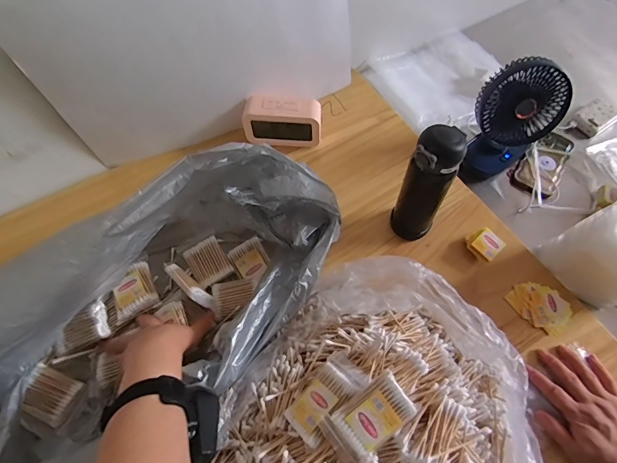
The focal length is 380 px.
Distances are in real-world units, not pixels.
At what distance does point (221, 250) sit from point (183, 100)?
0.25 m

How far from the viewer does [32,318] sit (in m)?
0.45

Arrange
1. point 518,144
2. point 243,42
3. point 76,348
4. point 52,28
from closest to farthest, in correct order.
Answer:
point 52,28 → point 76,348 → point 243,42 → point 518,144

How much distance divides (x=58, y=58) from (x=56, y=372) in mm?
413

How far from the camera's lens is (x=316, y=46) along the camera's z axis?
68.2cm

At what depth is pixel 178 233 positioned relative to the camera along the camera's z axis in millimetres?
634

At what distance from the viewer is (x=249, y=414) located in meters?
0.45

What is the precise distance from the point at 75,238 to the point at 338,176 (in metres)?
0.43

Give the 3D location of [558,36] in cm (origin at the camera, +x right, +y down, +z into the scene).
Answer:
(69.4, -54.0, 100.1)

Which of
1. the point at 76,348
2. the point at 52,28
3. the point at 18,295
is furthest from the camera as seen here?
the point at 76,348

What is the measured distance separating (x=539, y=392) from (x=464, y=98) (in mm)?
621

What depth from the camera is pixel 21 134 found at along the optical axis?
59.0 cm

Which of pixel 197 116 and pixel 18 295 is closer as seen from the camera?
pixel 18 295

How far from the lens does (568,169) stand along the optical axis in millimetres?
731

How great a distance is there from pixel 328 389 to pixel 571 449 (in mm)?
330

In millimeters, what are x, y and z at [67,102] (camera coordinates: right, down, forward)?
(-338, -181, 555)

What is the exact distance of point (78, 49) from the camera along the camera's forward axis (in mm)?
511

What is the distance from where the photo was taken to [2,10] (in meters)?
0.45

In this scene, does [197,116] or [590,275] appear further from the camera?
[197,116]

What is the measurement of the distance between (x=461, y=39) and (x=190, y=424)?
3.246 feet

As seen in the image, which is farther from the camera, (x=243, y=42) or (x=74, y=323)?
(x=243, y=42)

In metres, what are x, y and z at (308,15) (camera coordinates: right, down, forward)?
(0.002, -0.368, 0.645)

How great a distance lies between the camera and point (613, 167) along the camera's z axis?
0.70 m
